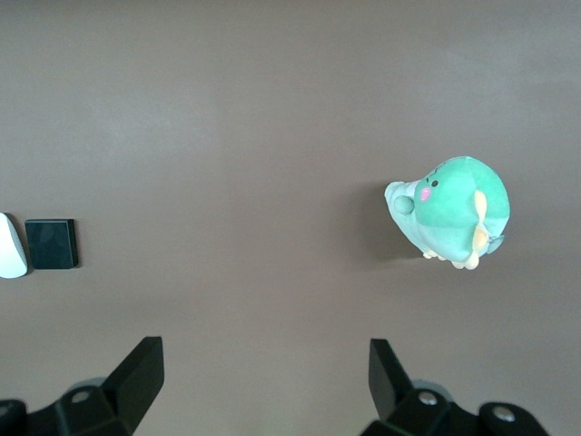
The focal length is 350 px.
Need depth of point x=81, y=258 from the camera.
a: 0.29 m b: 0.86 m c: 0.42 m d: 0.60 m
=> d
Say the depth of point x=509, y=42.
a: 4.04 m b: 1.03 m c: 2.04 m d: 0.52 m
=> d
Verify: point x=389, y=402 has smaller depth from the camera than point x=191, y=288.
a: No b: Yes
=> b
